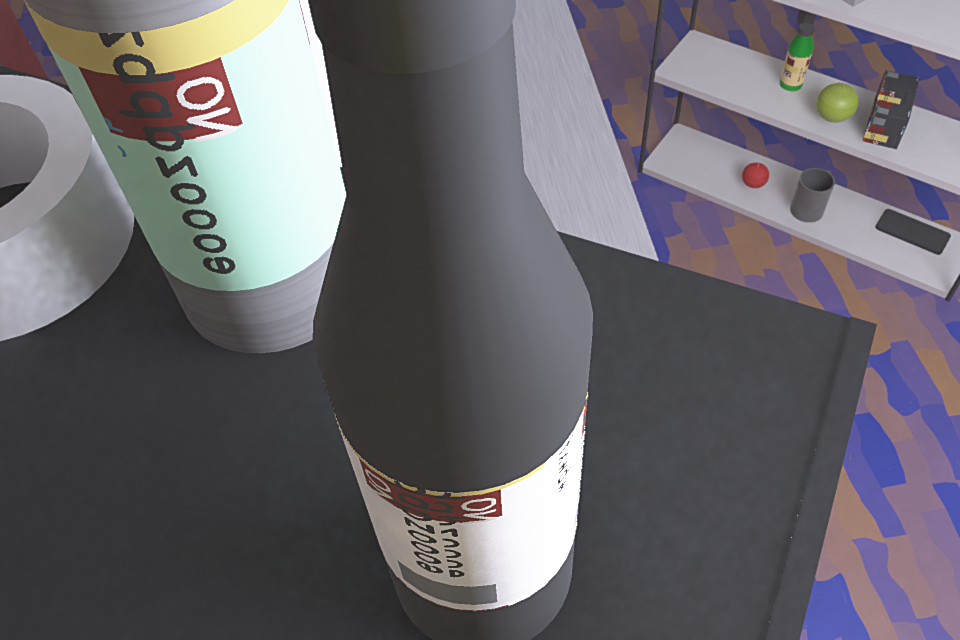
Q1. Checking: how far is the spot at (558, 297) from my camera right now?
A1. Roughly 17.5 cm

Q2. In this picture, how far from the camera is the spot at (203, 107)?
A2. Roughly 26.4 cm

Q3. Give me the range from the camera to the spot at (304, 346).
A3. Roughly 36.3 cm

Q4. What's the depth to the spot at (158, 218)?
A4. Roughly 30.4 cm

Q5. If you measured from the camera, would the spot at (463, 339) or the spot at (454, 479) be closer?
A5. The spot at (463, 339)

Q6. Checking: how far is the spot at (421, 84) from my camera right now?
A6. Roughly 12.7 cm

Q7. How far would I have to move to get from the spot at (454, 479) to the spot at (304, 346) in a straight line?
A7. Roughly 18.5 cm

